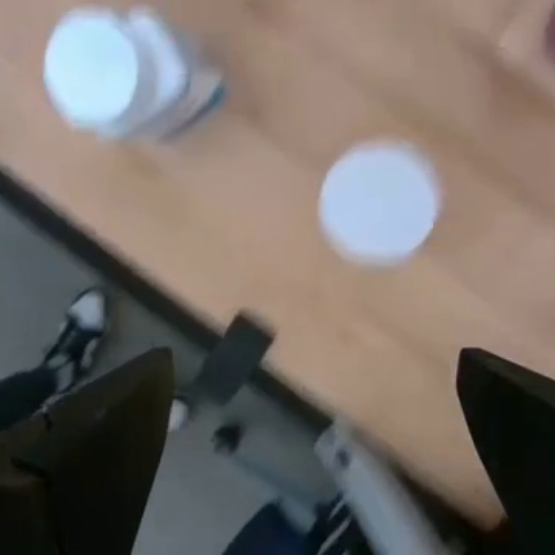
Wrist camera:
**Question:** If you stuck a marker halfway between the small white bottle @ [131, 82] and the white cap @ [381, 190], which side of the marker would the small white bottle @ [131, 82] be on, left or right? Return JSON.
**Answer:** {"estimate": "left"}

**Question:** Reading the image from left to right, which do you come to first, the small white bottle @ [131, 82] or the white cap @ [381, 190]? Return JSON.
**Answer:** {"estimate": "the small white bottle"}

